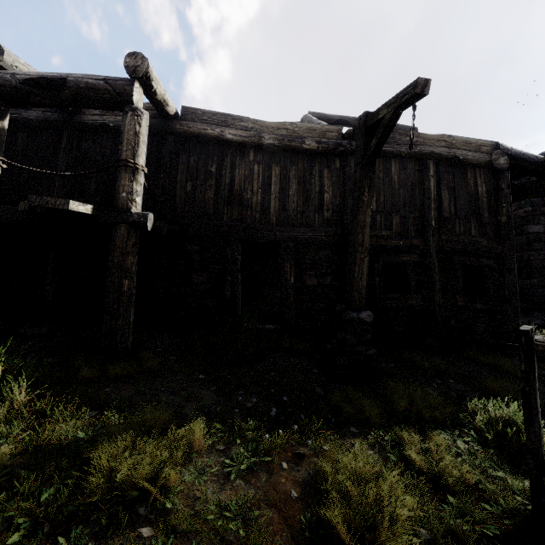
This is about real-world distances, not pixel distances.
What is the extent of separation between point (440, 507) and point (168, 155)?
25.6 feet

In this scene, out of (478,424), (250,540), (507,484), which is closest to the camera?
(250,540)

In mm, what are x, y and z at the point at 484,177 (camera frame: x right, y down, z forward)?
(6250, -2793, 8016)

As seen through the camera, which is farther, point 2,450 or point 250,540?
point 2,450

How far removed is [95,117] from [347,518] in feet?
28.8

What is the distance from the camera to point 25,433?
281 centimetres

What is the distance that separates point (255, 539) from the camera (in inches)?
82.7

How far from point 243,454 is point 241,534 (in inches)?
31.8

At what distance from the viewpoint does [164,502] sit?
7.29 ft

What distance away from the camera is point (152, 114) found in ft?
22.4

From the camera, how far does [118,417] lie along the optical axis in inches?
116

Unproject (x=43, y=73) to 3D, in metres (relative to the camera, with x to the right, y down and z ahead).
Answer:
(-3.77, -3.26, 4.47)

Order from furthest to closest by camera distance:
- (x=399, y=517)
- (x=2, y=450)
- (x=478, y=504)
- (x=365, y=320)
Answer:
1. (x=365, y=320)
2. (x=478, y=504)
3. (x=2, y=450)
4. (x=399, y=517)

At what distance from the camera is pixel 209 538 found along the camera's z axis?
2.06 m

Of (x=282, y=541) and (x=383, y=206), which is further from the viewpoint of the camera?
(x=383, y=206)

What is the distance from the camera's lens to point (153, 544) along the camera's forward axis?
192 centimetres

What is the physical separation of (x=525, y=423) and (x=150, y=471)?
353 cm

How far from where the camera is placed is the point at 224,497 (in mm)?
2416

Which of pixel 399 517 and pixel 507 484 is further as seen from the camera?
pixel 507 484

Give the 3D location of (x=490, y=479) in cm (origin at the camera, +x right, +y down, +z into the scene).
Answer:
(229, 218, 287)

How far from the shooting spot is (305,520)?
2.32m

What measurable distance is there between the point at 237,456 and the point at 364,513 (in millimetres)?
1265

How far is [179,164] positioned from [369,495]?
725 cm
